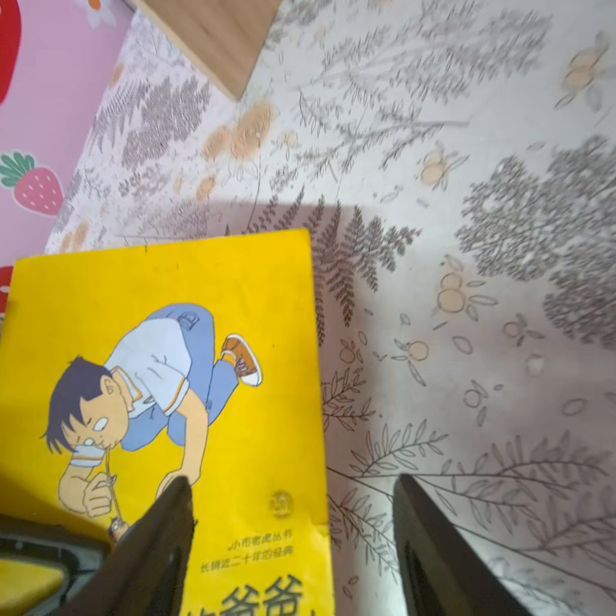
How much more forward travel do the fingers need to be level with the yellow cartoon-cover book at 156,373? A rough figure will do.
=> Estimated 6cm.
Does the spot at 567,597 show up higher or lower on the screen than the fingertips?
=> In the shot, the spot at 567,597 appears lower than the fingertips.
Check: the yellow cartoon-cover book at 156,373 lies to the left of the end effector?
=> yes
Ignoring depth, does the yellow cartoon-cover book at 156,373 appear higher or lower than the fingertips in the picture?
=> In the picture, the yellow cartoon-cover book at 156,373 appears higher than the fingertips.
